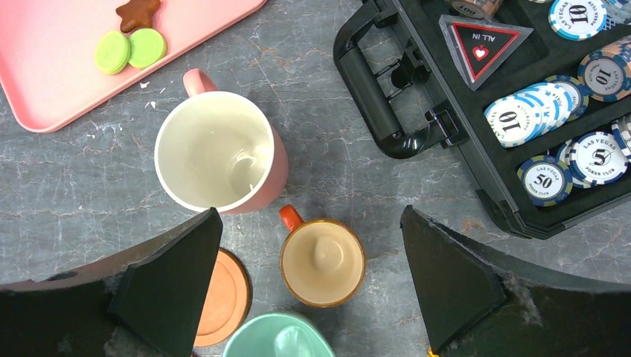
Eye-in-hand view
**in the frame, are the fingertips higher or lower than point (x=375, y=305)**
The fingertips are higher in the frame.

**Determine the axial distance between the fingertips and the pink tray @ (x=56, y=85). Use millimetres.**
About 215 mm along the axis.

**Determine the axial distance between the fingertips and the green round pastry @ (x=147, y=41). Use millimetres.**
About 238 mm along the axis.

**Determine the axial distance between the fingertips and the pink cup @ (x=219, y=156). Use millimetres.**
About 112 mm along the axis.

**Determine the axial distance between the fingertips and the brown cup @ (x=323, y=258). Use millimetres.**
About 47 mm along the axis.

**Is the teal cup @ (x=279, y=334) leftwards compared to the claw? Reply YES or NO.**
YES

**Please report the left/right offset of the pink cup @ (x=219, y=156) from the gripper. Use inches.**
Just about 3.2 in to the left.

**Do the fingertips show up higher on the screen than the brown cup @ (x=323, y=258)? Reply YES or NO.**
YES.

